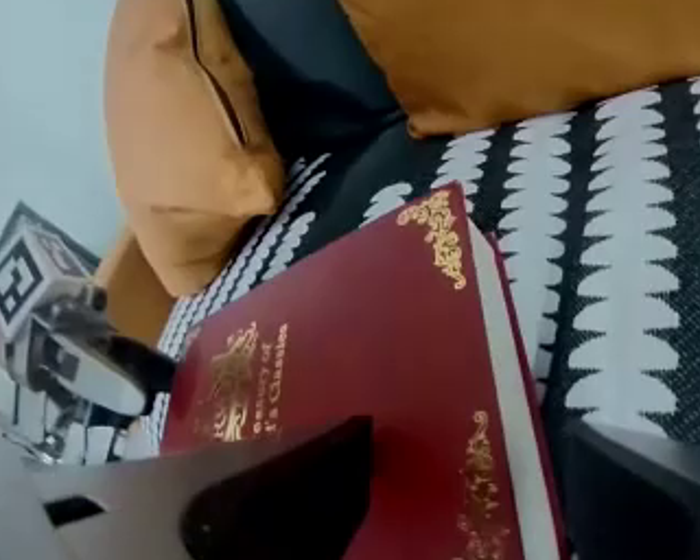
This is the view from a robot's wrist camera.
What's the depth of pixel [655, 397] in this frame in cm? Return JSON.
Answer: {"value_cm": 8.3}
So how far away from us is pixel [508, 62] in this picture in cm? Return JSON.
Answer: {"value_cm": 18.5}
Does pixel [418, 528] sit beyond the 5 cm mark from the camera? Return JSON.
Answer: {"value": true}
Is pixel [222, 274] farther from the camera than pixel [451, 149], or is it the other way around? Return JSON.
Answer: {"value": "pixel [222, 274]"}
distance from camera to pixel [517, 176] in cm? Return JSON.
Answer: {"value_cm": 19.3}
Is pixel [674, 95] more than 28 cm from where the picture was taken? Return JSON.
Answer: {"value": false}
